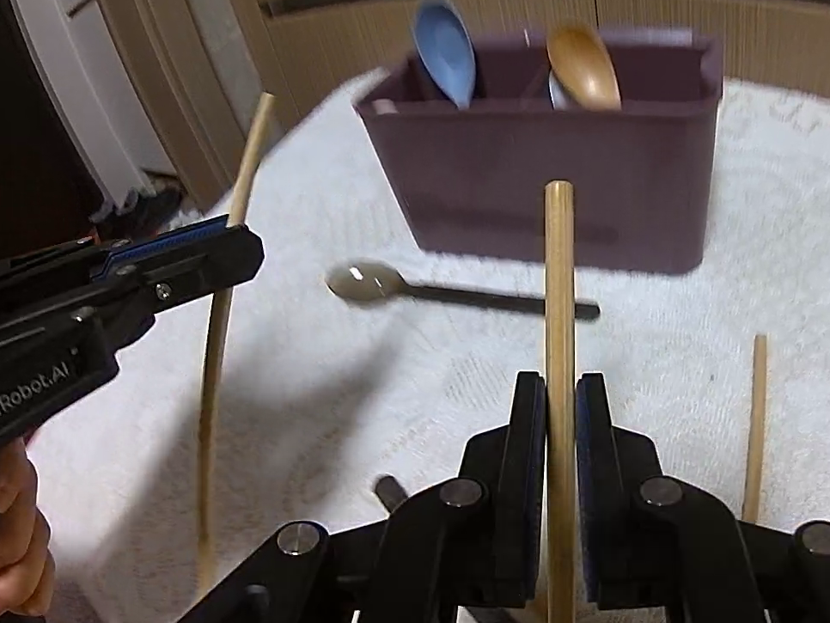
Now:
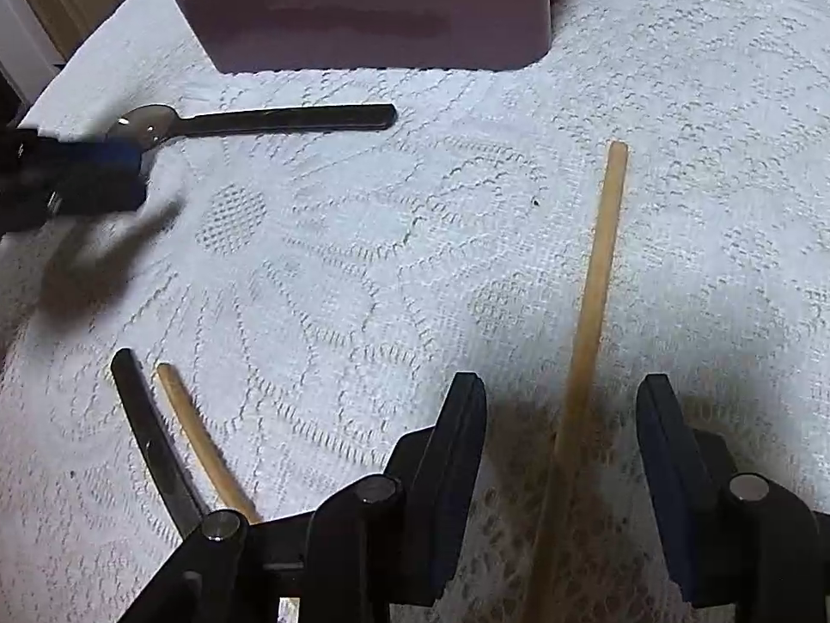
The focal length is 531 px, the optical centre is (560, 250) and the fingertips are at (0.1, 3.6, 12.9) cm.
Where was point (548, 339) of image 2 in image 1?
[728, 466]
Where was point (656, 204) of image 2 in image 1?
[787, 376]
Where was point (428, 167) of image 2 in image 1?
[633, 352]
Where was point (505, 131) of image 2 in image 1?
[683, 326]
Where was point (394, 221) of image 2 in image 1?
[618, 390]
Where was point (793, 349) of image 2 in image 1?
out of view
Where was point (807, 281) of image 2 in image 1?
out of view
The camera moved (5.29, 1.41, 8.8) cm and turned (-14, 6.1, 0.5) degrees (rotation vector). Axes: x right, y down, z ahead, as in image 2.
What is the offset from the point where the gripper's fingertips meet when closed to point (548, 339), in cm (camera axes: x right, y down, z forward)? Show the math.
Match in image 1: (728, 466)
Lens distortion: too large to triangulate
Depth by eye ≈ 14.1 cm
Right of the camera = (x − centre x) × depth / focal length = (548 − 560) × 14.1 / 531 = -0.3 cm
Down from the camera = (y − centre y) × depth / focal length = (339 − 250) × 14.1 / 531 = 2.4 cm
From the fingertips = (right, down, depth) − fingertips = (-0.3, 2.4, 14.1) − (0.1, 3.6, 12.9) = (-0.4, -1.2, 1.2) cm
Would closing now pinch that exact spot? maybe
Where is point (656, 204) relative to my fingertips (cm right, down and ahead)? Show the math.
Match in image 1: (787, 376)
Lens distortion: too large to triangulate
Depth by eye ≈ 16.1 cm
Right of the camera = (x − centre x) × depth / focal length = (656 − 560) × 16.1 / 531 = 2.9 cm
Down from the camera = (y − centre y) × depth / focal length = (204 − 250) × 16.1 / 531 = -1.4 cm
From the fingertips = (right, down, depth) − fingertips = (2.9, -1.4, 16.1) − (0.1, 3.6, 12.9) = (2.8, -5.0, 3.2) cm
Would closing now pinch that exact spot? no
